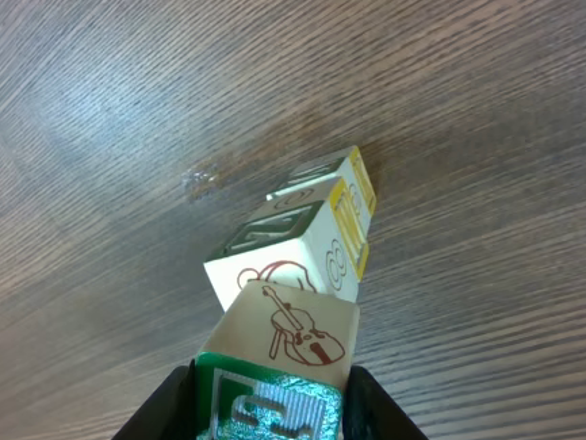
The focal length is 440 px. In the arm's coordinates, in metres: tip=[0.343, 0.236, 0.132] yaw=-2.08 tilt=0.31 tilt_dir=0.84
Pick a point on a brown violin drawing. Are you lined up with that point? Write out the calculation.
Brown violin drawing: at (313, 348)
Where the gripper would land: (271, 387)
Error right in the picture ≈ 0.009 m
Error up in the picture ≈ 0.009 m
Picture right, in the arm's axes = (cos(yaw), sin(yaw)) = (cos(-2.08), sin(-2.08)) = (-0.487, -0.873)
Picture up, in the arm's axes = (-sin(yaw), cos(yaw)) = (0.873, -0.487)
Move = error right * picture right + error up * picture up = 0.009 * (-0.487, -0.873) + 0.009 * (0.873, -0.487) = (0.003, -0.012) m
Goal = tip + move = (0.343, 0.236) + (0.003, -0.012) = (0.346, 0.224) m
Length of the move = sqrt(0.003^2 + (-0.012)^2) = 0.012 m
Lined up (within 0.02 m)? 0.012 < 0.02, so yes
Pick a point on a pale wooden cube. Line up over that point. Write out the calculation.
Pale wooden cube: at (298, 247)
Where the gripper would land: (271, 387)
Error right in the picture ≈ 0.000 m
Error up in the picture ≈ 0.024 m
Picture right, in the arm's axes = (cos(yaw), sin(yaw)) = (cos(-2.08), sin(-2.08)) = (-0.487, -0.873)
Picture up, in the arm's axes = (-sin(yaw), cos(yaw)) = (0.873, -0.487)
Move = error right * picture right + error up * picture up = 0.000 * (-0.487, -0.873) + 0.024 * (0.873, -0.487) = (0.021, -0.012) m
Goal = tip + move = (0.343, 0.236) + (0.021, -0.012) = (0.364, 0.224) m
Length of the move = sqrt(0.021^2 + (-0.012)^2) = 0.024 m
Lined up already (within 0.02 m)? 0.024 >= 0.02, so no
